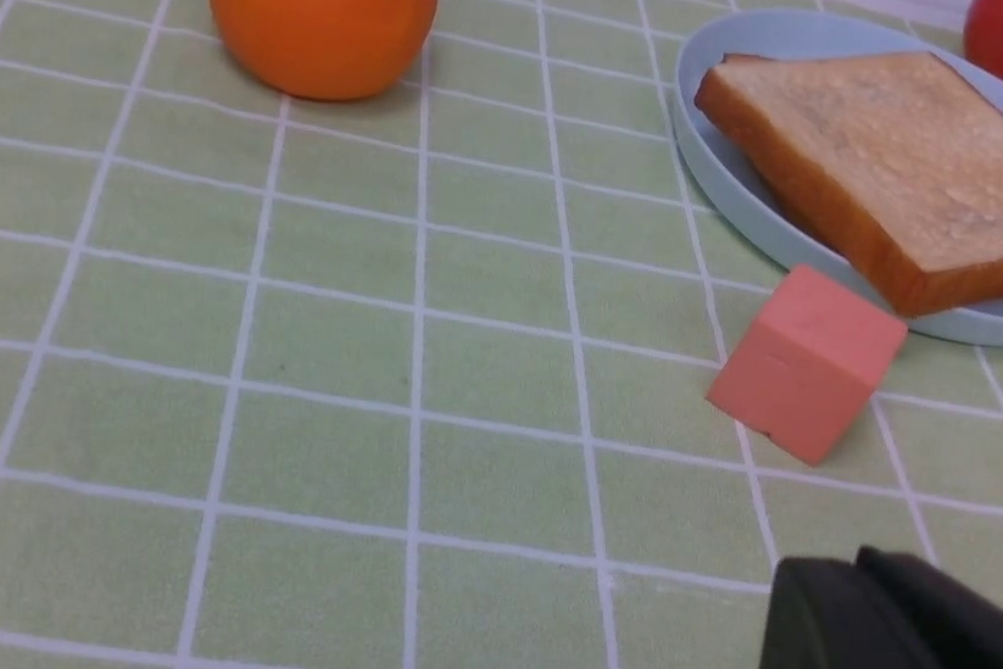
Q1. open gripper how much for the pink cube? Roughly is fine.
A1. Around 4 cm.

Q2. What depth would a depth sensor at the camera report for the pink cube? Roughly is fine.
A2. Around 29 cm.

